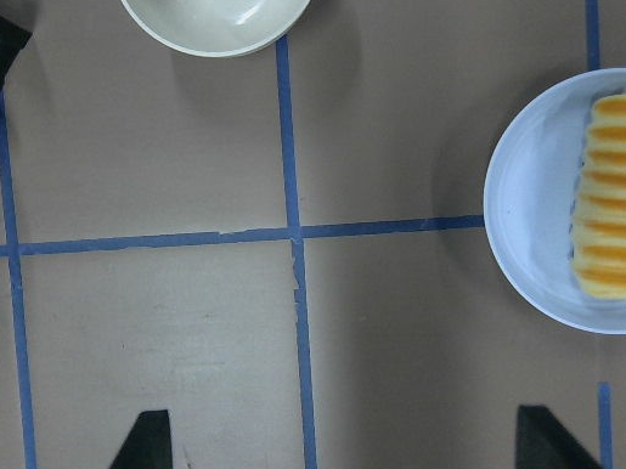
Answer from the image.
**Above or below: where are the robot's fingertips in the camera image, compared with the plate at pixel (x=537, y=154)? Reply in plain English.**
The robot's fingertips appear below the plate at pixel (x=537, y=154) in the camera image.

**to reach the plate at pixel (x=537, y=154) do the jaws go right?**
Yes.

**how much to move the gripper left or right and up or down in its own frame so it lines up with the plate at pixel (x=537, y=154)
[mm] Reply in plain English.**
To center the plate at pixel (x=537, y=154) on the tool axis, the gripper moves 176 millimeters to the right and 74 millimeters up.

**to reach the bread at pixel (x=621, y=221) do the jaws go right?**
Yes.

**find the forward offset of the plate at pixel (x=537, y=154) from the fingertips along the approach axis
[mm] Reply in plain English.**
The remaining forward travel before the fingers are even with the plate at pixel (x=537, y=154) is 297 millimeters.

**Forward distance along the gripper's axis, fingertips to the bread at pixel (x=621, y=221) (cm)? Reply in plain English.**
The along-axis distance from the fingertips to the bread at pixel (x=621, y=221) works out to 24.8 centimeters.

